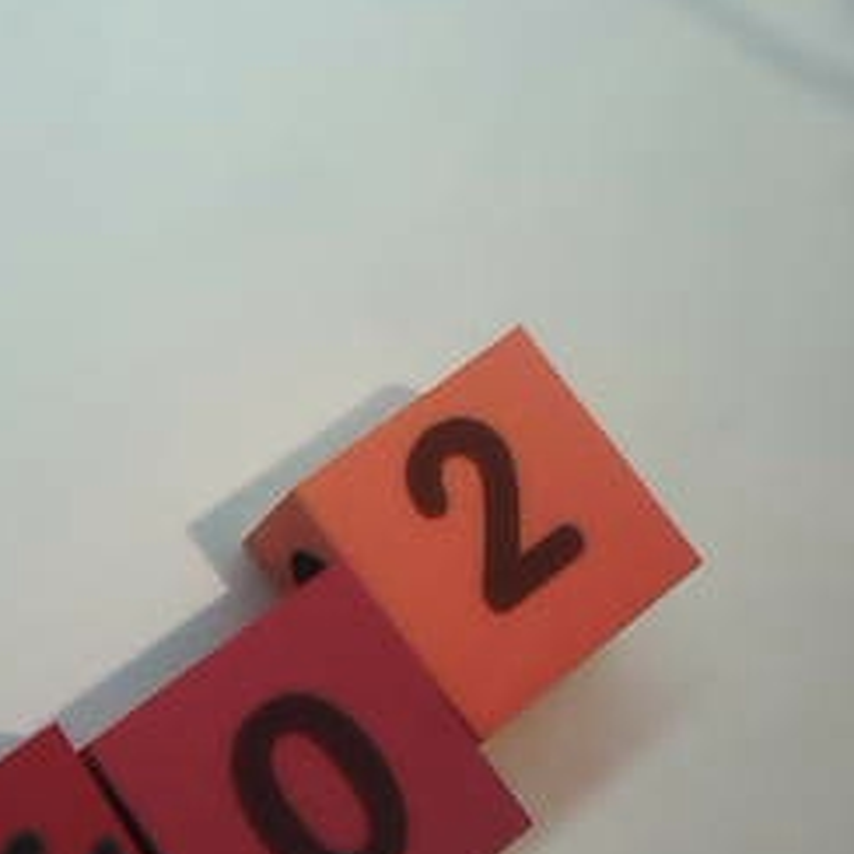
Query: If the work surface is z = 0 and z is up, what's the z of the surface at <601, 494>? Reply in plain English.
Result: It's 50 millimetres up.
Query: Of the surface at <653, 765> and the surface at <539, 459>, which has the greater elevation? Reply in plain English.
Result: The surface at <539, 459> is higher.
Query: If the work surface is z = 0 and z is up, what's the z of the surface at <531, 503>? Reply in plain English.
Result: Its height is 50 millimetres.
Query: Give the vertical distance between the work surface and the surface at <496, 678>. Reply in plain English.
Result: It's 50 millimetres up.
